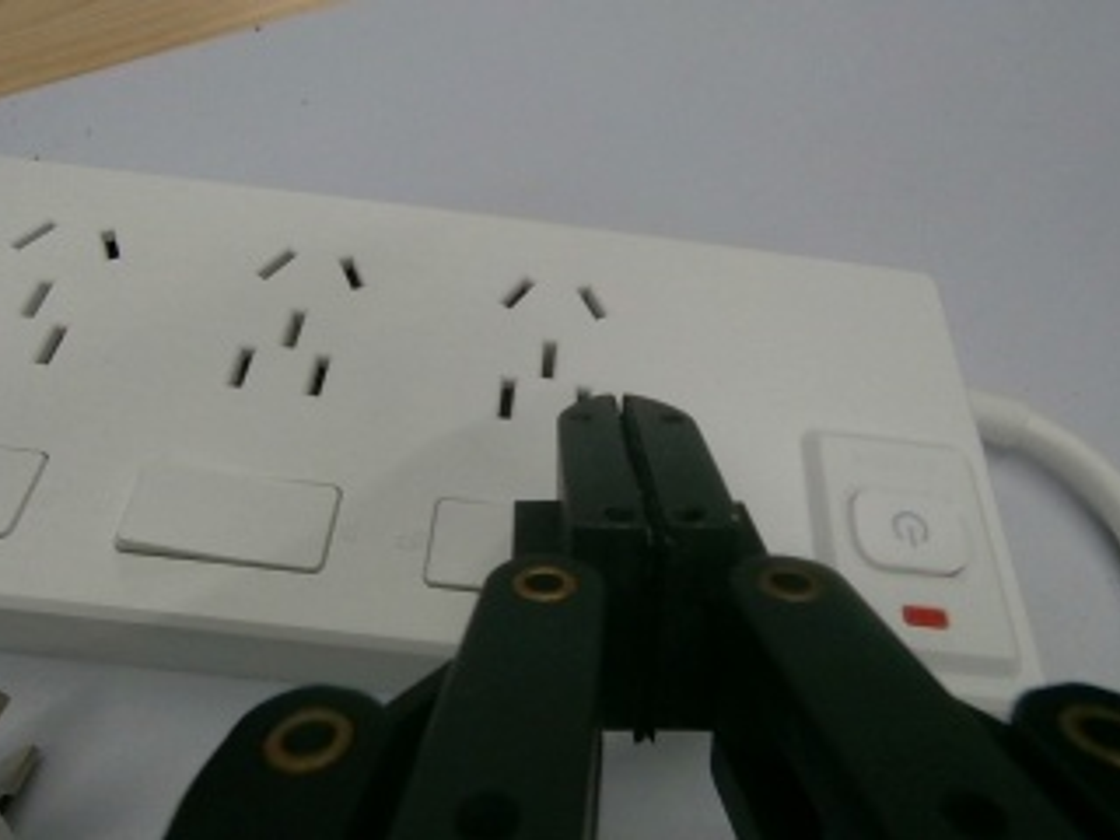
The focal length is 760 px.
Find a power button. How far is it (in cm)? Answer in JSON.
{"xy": [908, 526], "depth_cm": 11.9}
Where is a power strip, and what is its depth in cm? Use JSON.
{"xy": [180, 397], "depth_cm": 12.0}
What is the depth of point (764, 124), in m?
0.213
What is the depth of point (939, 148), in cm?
21.5
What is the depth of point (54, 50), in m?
0.235
